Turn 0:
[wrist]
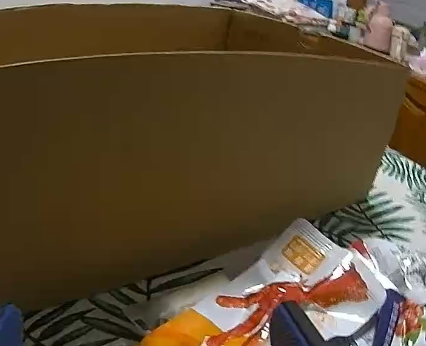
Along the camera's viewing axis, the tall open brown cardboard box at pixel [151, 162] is 15cm out.
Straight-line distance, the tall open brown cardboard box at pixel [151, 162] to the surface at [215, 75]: 5cm.
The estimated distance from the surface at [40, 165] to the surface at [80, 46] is 25cm.
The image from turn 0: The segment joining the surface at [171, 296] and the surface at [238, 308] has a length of 4cm.
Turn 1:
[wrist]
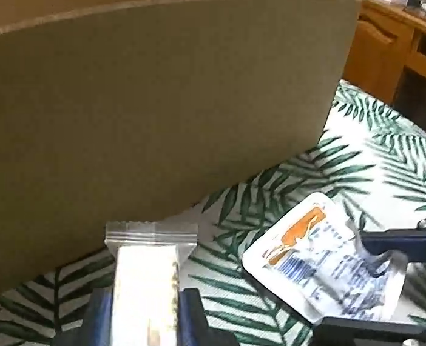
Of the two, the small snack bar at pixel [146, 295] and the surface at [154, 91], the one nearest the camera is the small snack bar at pixel [146, 295].
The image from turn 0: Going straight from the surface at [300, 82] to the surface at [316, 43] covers 17cm.
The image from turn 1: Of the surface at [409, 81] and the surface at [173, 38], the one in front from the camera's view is the surface at [173, 38].
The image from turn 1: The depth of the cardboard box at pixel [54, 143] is 13cm.
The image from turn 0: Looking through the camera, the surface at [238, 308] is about 17cm away.
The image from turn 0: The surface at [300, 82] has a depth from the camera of 18cm.
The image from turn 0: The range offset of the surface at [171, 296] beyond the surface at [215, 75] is 4cm.
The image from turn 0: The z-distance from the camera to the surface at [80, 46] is 33cm.
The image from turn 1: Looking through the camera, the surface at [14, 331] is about 14cm away.
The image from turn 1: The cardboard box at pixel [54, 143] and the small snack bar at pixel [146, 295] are 6cm apart.
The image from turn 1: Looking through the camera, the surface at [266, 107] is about 21cm away.
